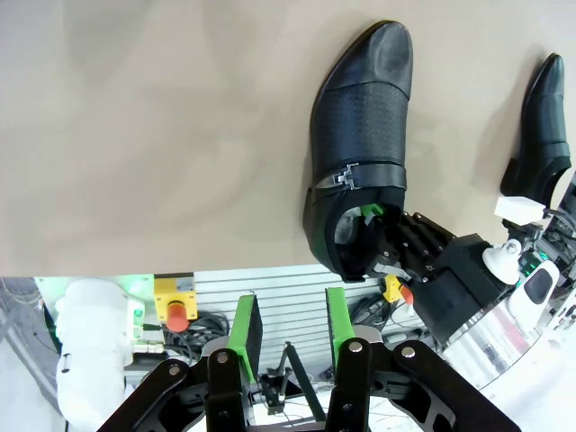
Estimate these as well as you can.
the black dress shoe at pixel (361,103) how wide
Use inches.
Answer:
3.8
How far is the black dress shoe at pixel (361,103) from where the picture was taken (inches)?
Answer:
11.3
